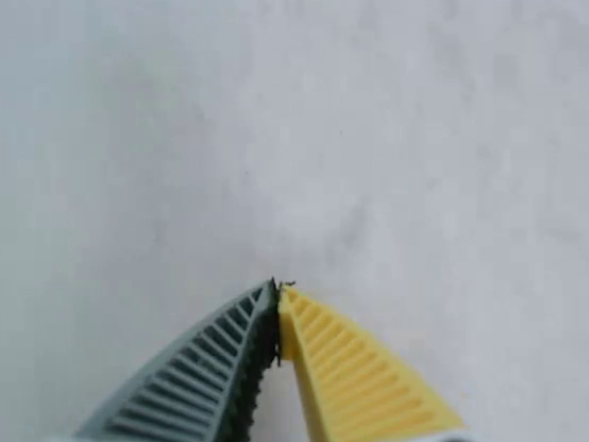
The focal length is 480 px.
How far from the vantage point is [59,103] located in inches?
9.55

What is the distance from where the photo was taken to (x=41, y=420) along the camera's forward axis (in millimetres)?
208

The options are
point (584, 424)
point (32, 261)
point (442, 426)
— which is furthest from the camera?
point (32, 261)

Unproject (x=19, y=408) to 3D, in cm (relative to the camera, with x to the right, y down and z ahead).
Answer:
(-11.9, 8.1, 21.3)

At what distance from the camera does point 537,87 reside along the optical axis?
168 millimetres

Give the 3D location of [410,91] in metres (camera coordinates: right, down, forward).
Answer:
(0.045, -0.050, 0.183)

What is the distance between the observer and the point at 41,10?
0.849 feet

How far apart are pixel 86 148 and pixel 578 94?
20.8 centimetres

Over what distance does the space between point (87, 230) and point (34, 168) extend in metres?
0.048

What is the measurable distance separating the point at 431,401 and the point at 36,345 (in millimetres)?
190

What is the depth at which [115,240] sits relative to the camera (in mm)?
215

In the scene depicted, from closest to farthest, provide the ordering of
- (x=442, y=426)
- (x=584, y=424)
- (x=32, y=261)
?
(x=442, y=426) → (x=584, y=424) → (x=32, y=261)

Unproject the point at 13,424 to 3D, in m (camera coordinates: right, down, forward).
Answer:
(-0.121, 0.088, 0.213)

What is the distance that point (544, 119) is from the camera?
0.164 m

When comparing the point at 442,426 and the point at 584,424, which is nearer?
the point at 442,426

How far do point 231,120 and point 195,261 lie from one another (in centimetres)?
6.2

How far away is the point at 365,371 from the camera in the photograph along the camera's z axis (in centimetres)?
9.8

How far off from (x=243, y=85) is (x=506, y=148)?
0.360 feet

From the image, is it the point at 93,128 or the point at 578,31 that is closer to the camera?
the point at 578,31

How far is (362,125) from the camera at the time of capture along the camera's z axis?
18.6 cm

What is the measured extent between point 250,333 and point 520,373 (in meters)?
0.094

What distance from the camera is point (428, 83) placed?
0.596 ft

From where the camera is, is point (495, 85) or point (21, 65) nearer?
point (495, 85)
